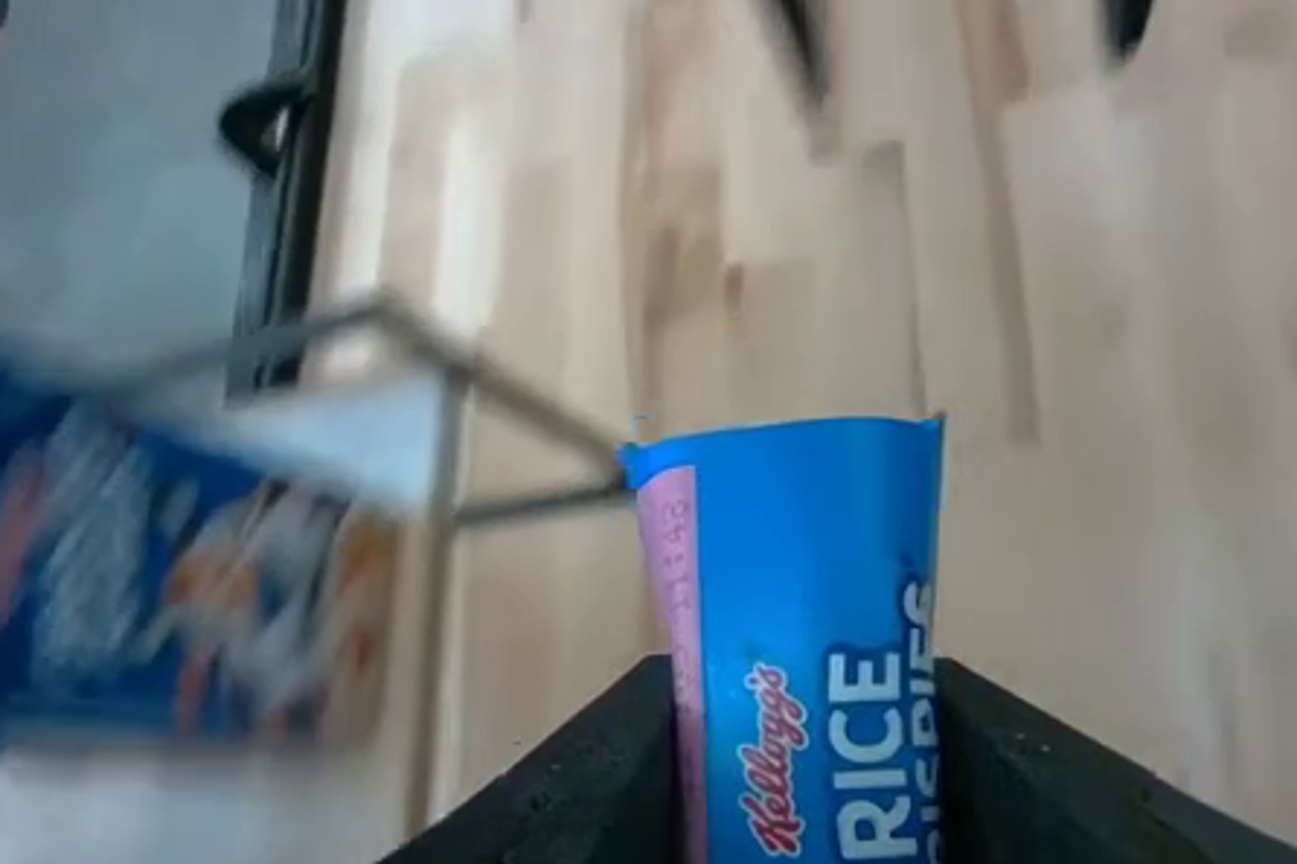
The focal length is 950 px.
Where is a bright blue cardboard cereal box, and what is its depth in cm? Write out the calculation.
Pixel: (71, 571)
Endpoints: (87, 724), (92, 404)
Apparent span = sqrt((92 - 87)^2 + (724 - 404)^2) = 320 px
True span: about 6.9 cm
Distance = focal length * true span / apparent span = 950 * 6.9 / 320 = 20.5 cm
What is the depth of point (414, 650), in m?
0.28
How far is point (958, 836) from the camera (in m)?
0.09
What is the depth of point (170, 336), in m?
2.02
